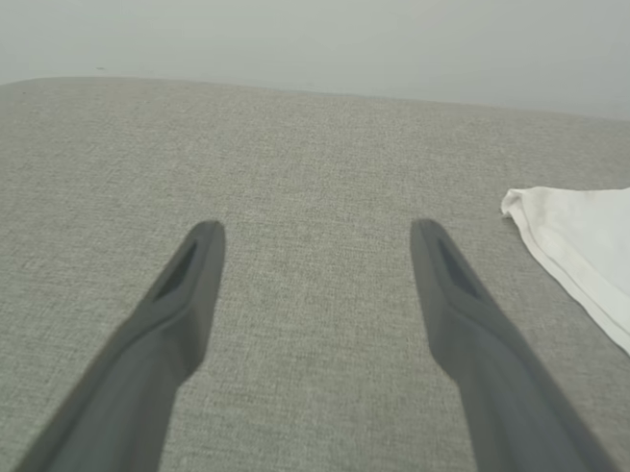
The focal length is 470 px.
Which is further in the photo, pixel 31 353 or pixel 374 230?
pixel 374 230

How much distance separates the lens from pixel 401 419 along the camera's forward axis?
0.559ft

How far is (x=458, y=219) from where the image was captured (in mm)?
251

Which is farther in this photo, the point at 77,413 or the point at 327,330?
the point at 327,330

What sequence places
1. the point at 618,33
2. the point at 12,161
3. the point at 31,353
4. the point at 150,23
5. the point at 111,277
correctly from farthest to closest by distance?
the point at 150,23, the point at 618,33, the point at 12,161, the point at 111,277, the point at 31,353

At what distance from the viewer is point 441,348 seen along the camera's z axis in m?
0.083

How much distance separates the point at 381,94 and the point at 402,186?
32.4 centimetres

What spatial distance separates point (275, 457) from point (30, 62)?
0.664 m

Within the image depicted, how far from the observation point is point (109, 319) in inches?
8.02

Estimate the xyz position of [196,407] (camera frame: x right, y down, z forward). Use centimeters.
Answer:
(-4.3, 6.2, 17.6)

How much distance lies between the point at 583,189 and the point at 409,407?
0.186 m

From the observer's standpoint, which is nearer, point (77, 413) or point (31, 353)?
point (77, 413)

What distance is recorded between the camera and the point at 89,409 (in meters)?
0.065

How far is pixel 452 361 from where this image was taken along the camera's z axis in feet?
0.261

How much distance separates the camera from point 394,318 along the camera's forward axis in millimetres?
202

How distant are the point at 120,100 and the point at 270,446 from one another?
12.45 inches

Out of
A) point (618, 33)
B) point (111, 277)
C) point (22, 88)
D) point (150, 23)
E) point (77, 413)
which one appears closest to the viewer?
point (77, 413)

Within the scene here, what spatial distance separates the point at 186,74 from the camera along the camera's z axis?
594 mm

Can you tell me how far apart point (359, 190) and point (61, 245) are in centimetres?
15.8

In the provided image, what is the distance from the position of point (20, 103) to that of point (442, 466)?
0.409 meters

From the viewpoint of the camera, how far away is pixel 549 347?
0.191 metres

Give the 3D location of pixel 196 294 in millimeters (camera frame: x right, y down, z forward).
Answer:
(-21, 10, 84)

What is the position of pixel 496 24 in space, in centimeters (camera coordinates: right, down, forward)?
(19.8, -23.1, 49.1)
